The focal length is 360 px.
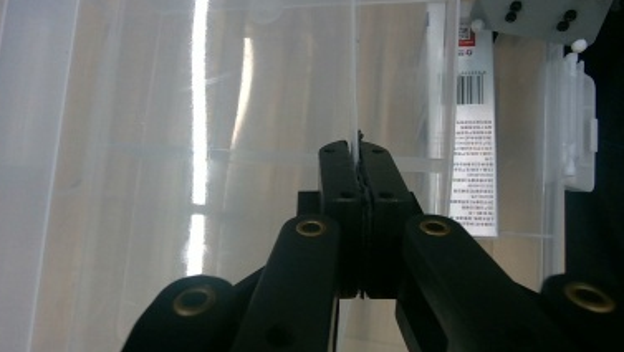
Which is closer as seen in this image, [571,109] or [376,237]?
[376,237]

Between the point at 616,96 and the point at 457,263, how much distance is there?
1.167 feet

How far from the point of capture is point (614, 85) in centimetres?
30.9

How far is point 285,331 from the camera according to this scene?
5.3 centimetres

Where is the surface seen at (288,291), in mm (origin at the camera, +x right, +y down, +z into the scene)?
(-4, 20, 61)

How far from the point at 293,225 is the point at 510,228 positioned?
15.9cm

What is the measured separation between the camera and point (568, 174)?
17.1cm

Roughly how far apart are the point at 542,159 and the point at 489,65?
0.06 metres

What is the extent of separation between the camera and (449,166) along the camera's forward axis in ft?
0.63

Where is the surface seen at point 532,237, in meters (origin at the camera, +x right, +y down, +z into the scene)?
(0.118, 0.033, 0.186)

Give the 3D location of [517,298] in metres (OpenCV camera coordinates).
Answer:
(0.033, 0.020, 0.056)

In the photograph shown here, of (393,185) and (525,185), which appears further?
(525,185)

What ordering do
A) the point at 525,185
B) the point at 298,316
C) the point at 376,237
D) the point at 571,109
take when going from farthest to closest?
the point at 525,185 → the point at 571,109 → the point at 376,237 → the point at 298,316

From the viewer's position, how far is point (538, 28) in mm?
170

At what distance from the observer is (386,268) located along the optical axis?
0.09m

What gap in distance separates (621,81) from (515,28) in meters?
0.22

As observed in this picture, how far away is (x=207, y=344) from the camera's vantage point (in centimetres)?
5.2

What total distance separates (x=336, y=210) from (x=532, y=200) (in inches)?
6.06

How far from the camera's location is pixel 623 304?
56mm

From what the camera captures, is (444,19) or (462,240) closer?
(462,240)

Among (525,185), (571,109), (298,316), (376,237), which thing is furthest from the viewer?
(525,185)

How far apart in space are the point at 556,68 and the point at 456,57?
0.05 m

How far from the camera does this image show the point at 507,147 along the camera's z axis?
0.20 meters
